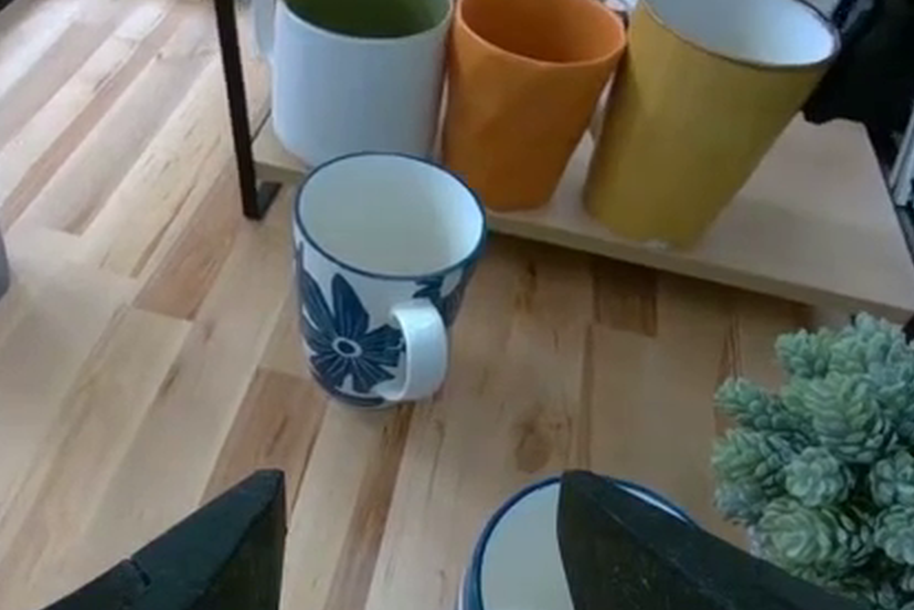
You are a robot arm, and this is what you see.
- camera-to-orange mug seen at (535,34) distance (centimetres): 40
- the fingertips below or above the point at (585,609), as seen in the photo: above
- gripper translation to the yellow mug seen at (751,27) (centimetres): 17 right, 10 up, 28 forward
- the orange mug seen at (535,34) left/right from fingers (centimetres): 8 right
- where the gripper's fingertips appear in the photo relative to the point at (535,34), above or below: below
